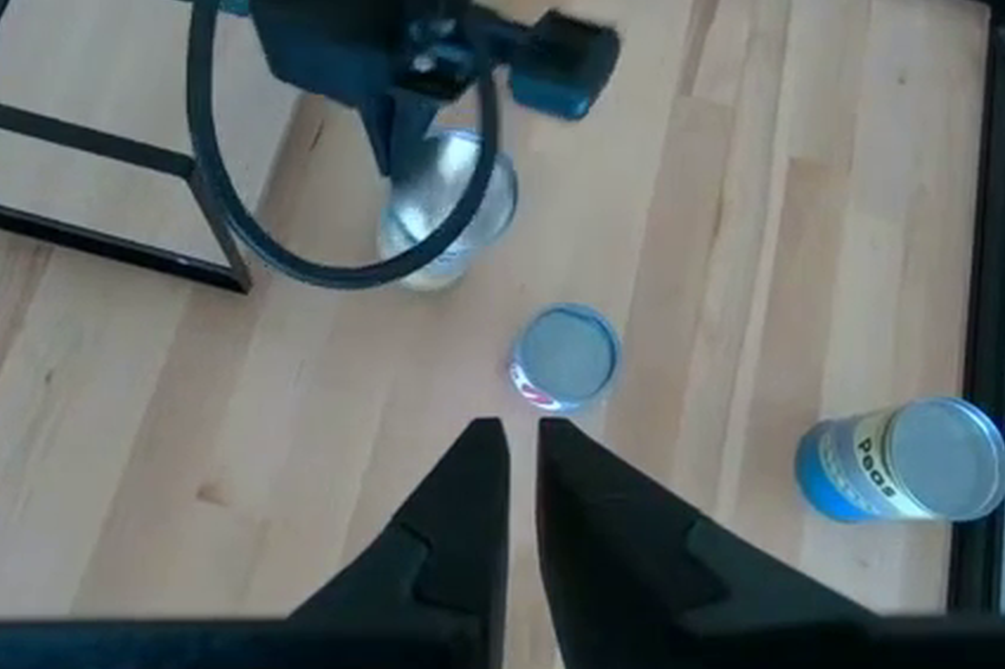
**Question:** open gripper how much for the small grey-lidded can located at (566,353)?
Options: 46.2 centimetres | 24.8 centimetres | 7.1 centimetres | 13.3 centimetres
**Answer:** 7.1 centimetres

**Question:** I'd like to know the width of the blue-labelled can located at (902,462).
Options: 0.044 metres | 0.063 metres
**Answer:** 0.063 metres

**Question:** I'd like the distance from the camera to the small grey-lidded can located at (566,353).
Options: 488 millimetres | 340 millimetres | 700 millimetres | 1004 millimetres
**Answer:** 488 millimetres

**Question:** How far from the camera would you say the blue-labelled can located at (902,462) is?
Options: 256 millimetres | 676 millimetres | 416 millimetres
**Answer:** 416 millimetres

